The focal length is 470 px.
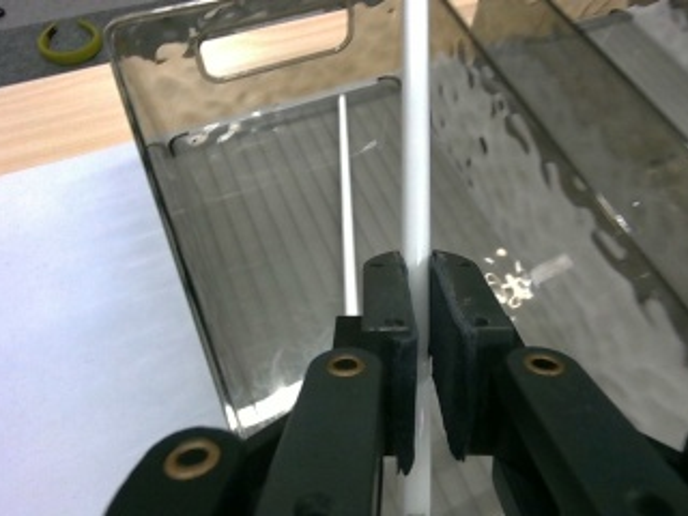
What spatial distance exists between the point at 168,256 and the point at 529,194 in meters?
0.180

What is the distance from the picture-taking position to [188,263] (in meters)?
0.158

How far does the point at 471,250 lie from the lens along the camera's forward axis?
243 millimetres

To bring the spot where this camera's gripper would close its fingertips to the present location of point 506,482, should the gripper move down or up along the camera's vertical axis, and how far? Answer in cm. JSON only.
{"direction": "down", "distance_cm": 2.7}

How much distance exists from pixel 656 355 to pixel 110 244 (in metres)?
0.254

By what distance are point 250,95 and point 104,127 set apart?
101 mm

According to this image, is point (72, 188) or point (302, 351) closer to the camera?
point (302, 351)

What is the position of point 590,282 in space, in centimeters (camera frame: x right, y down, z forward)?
(10.5, 1.1, 19.1)

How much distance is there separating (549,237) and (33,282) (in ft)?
0.808

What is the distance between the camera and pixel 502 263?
9.43 inches

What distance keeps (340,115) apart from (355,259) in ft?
0.324

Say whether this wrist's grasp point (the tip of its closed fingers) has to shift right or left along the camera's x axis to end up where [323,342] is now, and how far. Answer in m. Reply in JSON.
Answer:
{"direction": "left", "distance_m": 0.027}

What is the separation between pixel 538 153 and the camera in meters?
0.195

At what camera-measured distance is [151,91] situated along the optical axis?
0.246 metres

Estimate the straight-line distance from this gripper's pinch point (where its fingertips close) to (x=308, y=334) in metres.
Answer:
0.119

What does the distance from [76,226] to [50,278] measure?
0.097 feet

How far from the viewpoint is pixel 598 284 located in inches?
7.37

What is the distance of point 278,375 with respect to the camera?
213 mm

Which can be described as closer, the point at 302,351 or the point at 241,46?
the point at 302,351

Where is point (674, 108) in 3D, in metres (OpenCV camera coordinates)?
(0.223, -0.101, 0.298)

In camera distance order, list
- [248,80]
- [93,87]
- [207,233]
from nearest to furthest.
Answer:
1. [207,233]
2. [248,80]
3. [93,87]

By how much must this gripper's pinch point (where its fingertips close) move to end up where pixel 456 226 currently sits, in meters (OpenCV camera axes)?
(0.043, -0.025, 0.137)

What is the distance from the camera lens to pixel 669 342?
0.531ft

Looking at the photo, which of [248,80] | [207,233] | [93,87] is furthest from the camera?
[93,87]

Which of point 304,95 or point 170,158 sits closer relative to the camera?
point 170,158

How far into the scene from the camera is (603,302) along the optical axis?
0.616ft

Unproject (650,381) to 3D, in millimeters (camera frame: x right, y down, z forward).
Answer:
(123, 50, 177)
